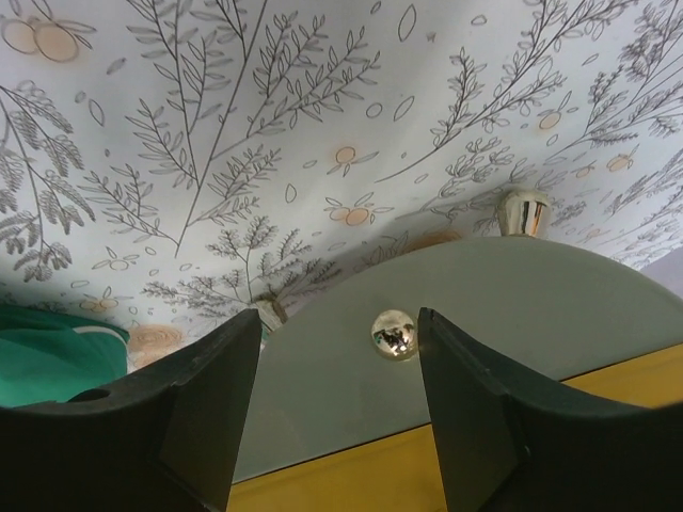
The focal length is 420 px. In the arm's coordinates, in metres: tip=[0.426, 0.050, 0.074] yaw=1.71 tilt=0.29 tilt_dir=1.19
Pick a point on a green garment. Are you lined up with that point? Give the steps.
Green garment: at (58, 356)
Going straight down, the gripper lands at: (303, 191)
Gap right in the picture ≈ -0.124 m
Gap up in the picture ≈ -0.046 m
Picture right, in the arm's axes = (cos(yaw), sin(yaw)) = (cos(1.71), sin(1.71)) = (-0.139, 0.990)
Picture up, in the arm's axes = (-sin(yaw), cos(yaw)) = (-0.990, -0.139)
Move = gap right × picture right + gap up × picture up = -0.124 × (-0.139, 0.990) + (-0.046) × (-0.990, -0.139) = (0.063, -0.116) m
New position = tip + move = (0.426, 0.050) + (0.063, -0.116) = (0.489, -0.066) m
Length of the move = √(0.063² + (-0.116)²) = 0.132 m
Lined up (within 0.02 m)? 0.132 ≥ 0.02, so no
